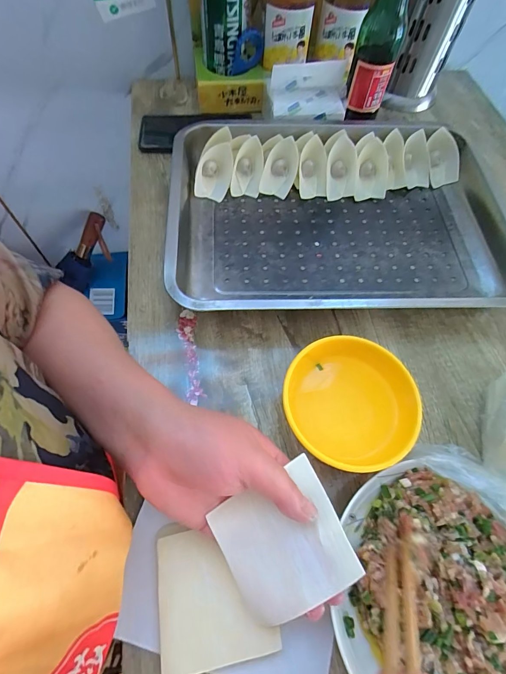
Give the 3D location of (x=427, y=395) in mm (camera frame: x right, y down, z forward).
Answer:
(174, 58, 339)

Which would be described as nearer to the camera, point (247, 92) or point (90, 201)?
point (247, 92)

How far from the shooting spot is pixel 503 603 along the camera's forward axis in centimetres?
22.3

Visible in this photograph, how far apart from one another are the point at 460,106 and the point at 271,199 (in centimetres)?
40.5

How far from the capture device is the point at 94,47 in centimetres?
52.1

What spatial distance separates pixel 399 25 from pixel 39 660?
25.76 inches

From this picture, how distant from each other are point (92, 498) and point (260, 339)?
0.21m

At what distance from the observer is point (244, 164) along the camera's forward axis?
1.497 ft

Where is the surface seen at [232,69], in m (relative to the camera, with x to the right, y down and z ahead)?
(-0.030, -0.403, 0.511)

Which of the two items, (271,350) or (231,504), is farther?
(271,350)

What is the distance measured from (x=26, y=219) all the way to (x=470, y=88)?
917 millimetres

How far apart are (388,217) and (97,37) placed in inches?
20.13

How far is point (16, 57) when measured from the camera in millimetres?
518

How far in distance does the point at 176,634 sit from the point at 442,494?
222 mm

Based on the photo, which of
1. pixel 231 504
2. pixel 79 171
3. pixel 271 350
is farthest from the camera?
pixel 79 171

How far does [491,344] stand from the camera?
370 mm

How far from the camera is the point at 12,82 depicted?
0.55 meters

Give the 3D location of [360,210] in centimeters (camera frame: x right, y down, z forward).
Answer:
(14.4, -16.9, 45.4)

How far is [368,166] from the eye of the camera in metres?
0.46

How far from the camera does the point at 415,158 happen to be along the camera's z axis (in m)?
0.47

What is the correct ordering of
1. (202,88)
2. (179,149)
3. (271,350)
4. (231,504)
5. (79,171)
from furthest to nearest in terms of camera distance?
1. (79,171)
2. (202,88)
3. (179,149)
4. (271,350)
5. (231,504)

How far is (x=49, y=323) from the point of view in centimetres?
29.4

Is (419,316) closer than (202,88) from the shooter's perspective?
Yes
